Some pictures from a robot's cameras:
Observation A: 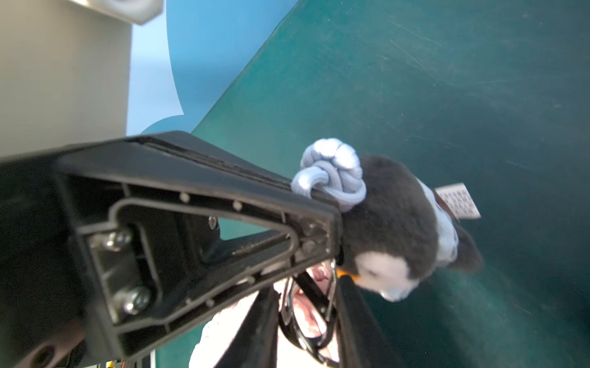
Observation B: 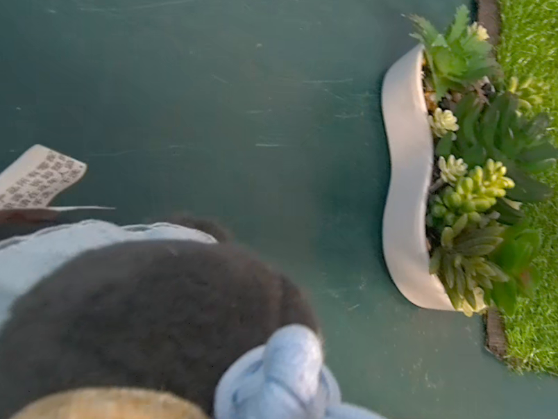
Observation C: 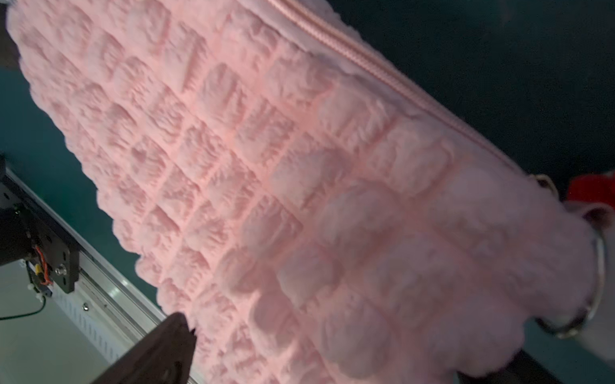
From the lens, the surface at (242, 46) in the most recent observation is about 8.6 cm away.
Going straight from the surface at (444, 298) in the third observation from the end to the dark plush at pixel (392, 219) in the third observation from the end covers 11.4 cm.
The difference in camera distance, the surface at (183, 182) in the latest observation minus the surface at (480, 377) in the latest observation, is 4.1 cm.
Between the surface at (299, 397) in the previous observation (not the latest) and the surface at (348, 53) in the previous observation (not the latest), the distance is 21.5 cm.
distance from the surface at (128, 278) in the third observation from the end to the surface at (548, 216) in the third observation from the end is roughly 23.1 cm
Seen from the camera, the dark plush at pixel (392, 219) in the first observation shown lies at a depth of 9.4 cm.
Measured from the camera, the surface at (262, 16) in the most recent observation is 8.2 cm away.
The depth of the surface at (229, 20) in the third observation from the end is 38.1 cm.
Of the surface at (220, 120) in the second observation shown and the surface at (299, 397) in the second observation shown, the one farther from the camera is the surface at (220, 120) in the second observation shown.
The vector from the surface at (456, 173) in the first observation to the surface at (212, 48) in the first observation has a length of 43.1 cm.
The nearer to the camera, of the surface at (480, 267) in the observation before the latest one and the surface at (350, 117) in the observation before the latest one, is the surface at (480, 267) in the observation before the latest one.
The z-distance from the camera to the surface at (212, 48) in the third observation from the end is 40.0 cm.
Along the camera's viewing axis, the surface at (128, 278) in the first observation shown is 6.9 cm out.
